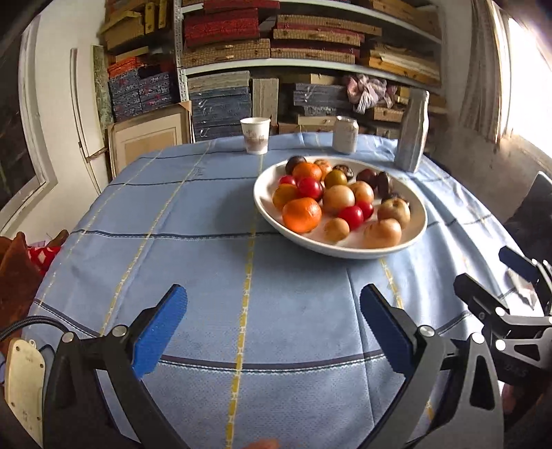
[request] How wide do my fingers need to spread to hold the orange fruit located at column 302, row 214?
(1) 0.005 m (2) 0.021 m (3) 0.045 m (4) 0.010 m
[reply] 3
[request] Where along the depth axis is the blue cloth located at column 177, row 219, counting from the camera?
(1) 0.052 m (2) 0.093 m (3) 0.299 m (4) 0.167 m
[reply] 3
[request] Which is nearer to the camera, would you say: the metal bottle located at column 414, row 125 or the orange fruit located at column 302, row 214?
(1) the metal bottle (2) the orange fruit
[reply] 2
